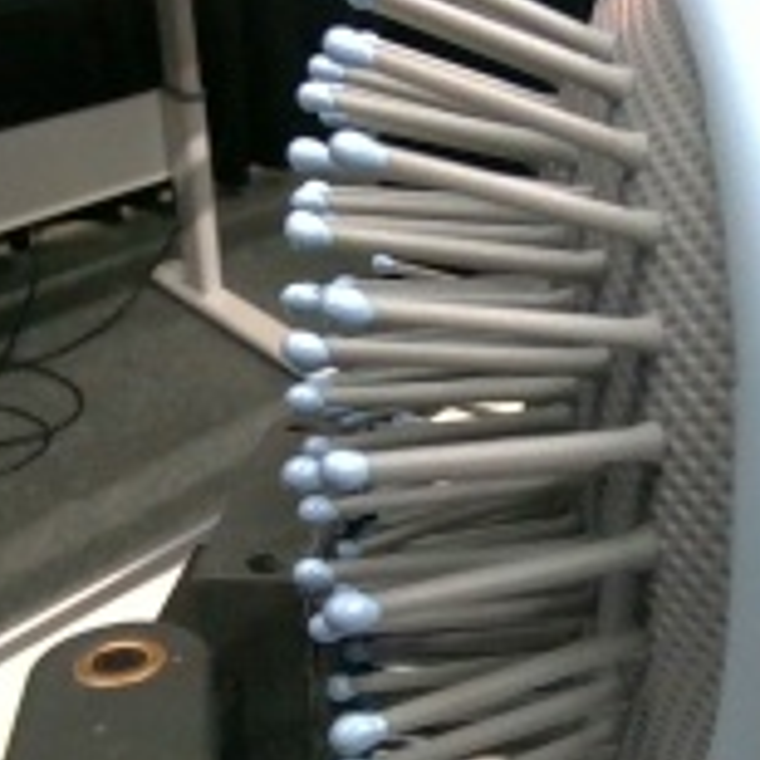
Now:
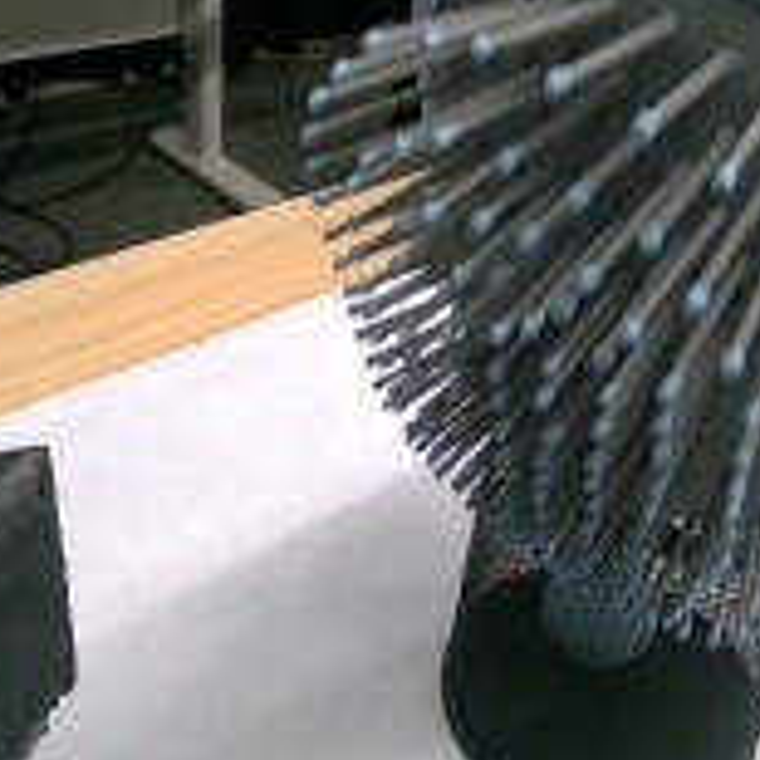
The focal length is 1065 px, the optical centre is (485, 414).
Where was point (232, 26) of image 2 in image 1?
[221, 161]
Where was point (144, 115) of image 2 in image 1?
[147, 249]
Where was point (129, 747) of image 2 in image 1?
out of view
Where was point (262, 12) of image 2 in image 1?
[252, 133]
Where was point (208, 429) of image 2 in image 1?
out of view
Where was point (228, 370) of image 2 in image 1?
out of view
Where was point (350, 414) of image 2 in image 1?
out of view
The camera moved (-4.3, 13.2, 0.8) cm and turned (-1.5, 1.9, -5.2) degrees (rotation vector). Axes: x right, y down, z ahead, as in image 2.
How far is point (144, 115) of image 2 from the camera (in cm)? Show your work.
Match in image 1: (147, 249)
Lens distortion: small
Without the rotation = (147, 249) rotated by (1.5, -1.9, 5.2) degrees = (124, 186)
Disparity in y = 186 - 115 = 71 px
Pixels from centre = 186 - 414 = -228 px
Depth = (focal length · move down - pixels from centre · move ahead) / disparity = (1065 · 13.2 - (-228) · 0.8) / 71 = (14058 - (-182.4)) / 71 = 14240.4 / 71 = 200.6 cm
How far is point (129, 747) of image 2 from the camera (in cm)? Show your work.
Match in image 1: out of view, so can't triangulate
Estimated depth ≈ 24.8 cm
